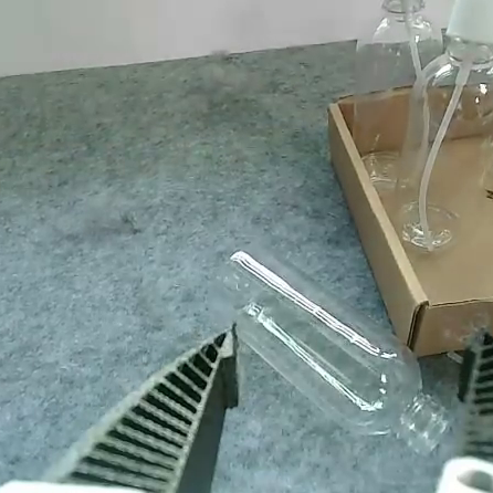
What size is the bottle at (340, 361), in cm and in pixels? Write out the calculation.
True size ≈ 12.2 cm
Edge pixels: (226, 286), (443, 430)
Apparent size = sqrt((443 - 226)^2 + (430 - 286)^2) = 260 px
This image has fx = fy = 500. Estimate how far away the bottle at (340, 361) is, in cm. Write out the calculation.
Depth = focal length * true size / apparent size = 500 * 12.2 / 260 = 23.5 cm
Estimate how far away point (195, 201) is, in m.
0.31
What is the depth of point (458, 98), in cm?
20.7
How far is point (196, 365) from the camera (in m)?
0.12
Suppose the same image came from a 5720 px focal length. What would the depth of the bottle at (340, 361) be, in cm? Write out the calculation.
Depth = focal length * true size / apparent size = 5720 * 12.2 / 260 = 268.4 cm
